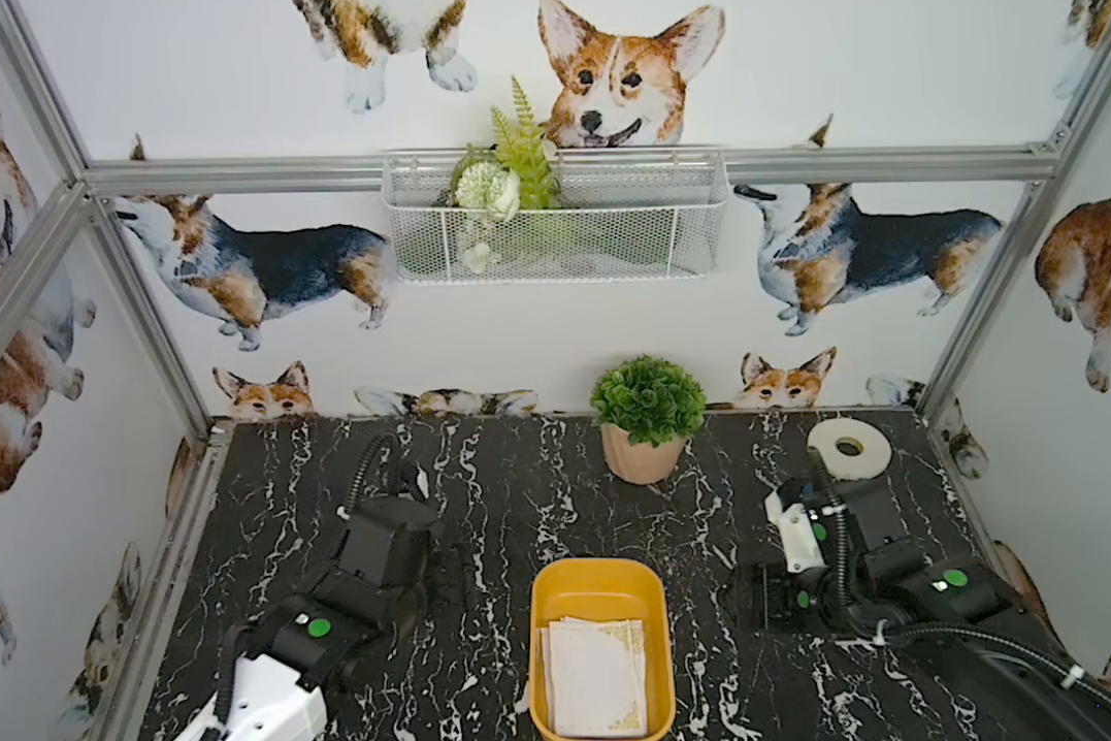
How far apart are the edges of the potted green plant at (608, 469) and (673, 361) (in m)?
0.18
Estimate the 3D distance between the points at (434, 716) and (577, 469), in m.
0.43
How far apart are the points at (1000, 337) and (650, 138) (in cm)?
60.7
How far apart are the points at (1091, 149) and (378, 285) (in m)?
0.91
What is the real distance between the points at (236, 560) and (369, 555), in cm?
58.4
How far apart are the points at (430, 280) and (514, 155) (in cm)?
18.2
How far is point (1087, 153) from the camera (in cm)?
91.5
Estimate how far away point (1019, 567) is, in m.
1.08
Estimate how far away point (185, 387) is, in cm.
118.6
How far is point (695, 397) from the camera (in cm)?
104.3
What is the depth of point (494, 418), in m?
1.26
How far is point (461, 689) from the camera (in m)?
0.94
